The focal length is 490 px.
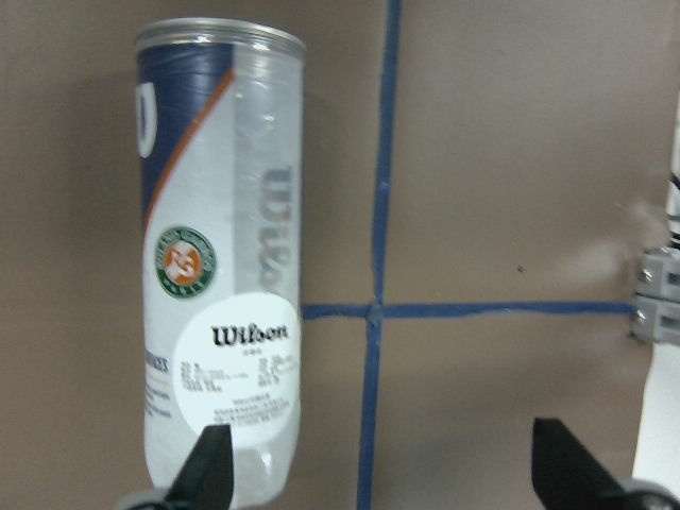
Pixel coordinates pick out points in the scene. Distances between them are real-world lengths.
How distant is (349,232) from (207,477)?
19.0 cm

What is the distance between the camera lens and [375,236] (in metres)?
0.300

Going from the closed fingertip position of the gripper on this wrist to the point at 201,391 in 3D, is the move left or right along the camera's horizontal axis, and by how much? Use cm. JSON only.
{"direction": "left", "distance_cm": 7.1}

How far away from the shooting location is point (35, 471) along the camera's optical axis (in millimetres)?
254

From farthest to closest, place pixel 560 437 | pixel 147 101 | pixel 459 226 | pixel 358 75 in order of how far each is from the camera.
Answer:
pixel 459 226
pixel 358 75
pixel 147 101
pixel 560 437

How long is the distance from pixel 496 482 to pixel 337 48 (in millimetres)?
312

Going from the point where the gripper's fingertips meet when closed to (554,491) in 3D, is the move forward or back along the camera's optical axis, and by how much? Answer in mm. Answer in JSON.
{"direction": "back", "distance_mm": 29}

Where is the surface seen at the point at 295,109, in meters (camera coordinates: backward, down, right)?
(-0.219, -0.063, -0.023)

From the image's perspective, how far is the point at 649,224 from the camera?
1.213 feet

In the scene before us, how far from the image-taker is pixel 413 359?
0.318m

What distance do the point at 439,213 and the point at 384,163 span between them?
0.160 ft

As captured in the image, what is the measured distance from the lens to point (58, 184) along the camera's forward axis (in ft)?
0.797

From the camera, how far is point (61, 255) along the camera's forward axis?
247mm

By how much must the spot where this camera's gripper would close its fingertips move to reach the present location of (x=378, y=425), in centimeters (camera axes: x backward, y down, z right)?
(-15.6, 5.2, 1.0)

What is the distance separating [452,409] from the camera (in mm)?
332

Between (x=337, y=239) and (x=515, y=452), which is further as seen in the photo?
(x=515, y=452)

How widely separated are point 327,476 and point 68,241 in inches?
8.02

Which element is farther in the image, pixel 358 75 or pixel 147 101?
pixel 358 75

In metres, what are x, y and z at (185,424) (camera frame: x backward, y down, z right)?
(-0.208, 0.073, -0.068)

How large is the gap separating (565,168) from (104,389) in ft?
1.046

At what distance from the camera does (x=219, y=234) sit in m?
0.199

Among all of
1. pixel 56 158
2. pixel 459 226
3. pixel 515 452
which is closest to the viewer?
pixel 56 158

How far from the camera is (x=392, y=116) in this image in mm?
295

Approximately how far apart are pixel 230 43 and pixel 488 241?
20.8 cm

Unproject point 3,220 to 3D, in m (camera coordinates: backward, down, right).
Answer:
(-0.237, -0.015, -0.166)

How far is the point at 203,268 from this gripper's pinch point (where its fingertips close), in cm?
9.6

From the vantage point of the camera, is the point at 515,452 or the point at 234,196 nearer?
the point at 234,196
